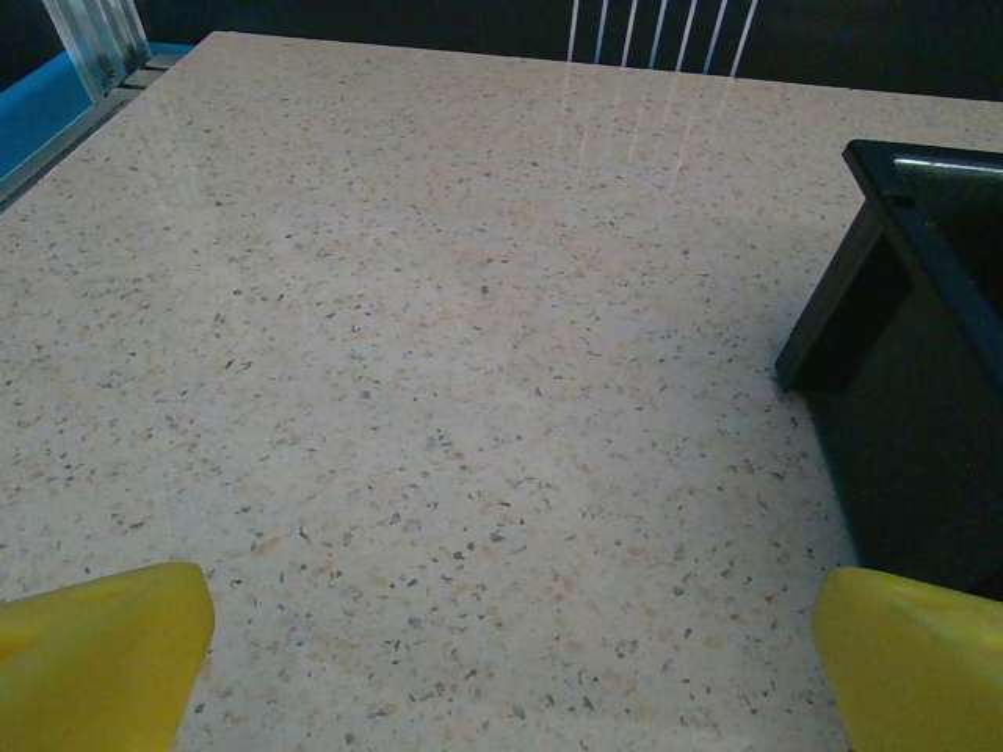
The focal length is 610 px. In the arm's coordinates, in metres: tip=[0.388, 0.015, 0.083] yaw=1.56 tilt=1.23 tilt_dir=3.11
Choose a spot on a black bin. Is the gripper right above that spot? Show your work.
Black bin: at (917, 376)
Where the gripper would land: (489, 725)
Offset right in the picture ≈ 0.105 m
Offset up in the picture ≈ 0.069 m
Picture right, in the arm's axes = (cos(yaw), sin(yaw)) = (cos(1.56), sin(1.56)) = (0.011, 1.000)
Picture up, in the arm's axes = (-sin(yaw), cos(yaw)) = (-1.000, 0.011)
Move = offset right * picture right + offset up * picture up = 0.105 * (0.011, 1.000) + 0.069 * (-1.000, 0.011) = (-0.068, 0.106) m
Goal = tip + move = (0.388, 0.015) + (-0.068, 0.106) = (0.320, 0.121) m
Distance to move = sqrt((-0.068)^2 + 0.106^2) = 0.126 m
Lined up (within 0.02 m)? 0.126 >= 0.02, so no
